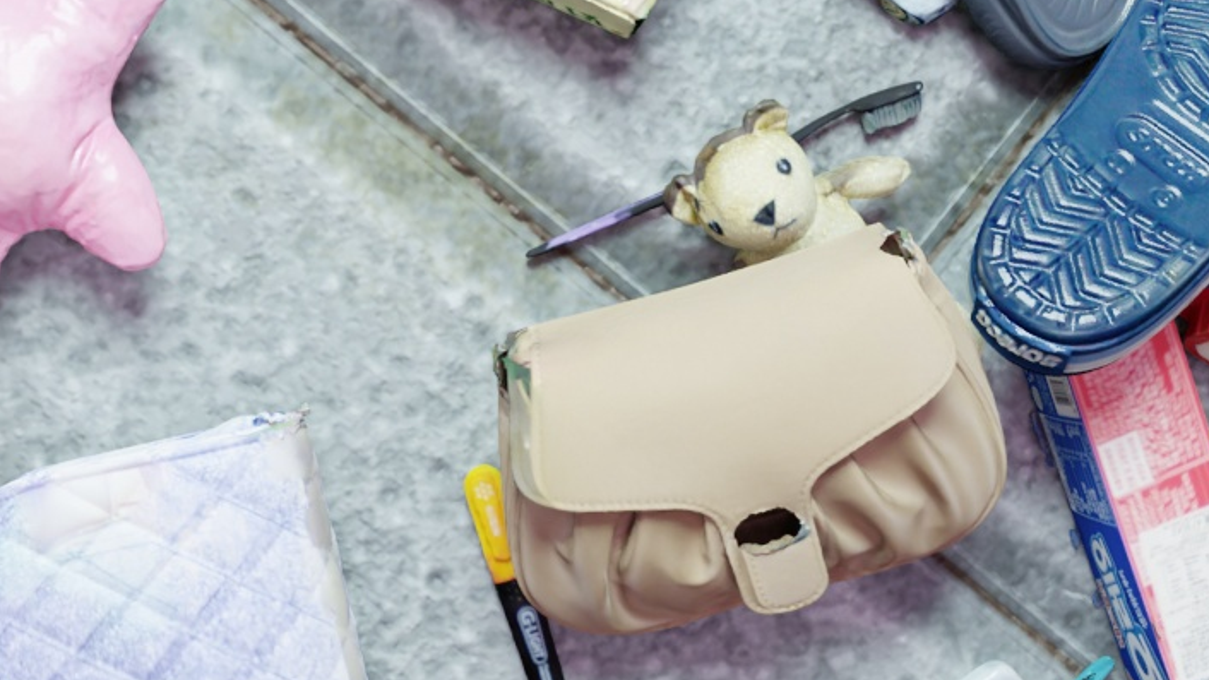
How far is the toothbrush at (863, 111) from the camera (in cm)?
67.7
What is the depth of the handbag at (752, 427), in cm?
62.4
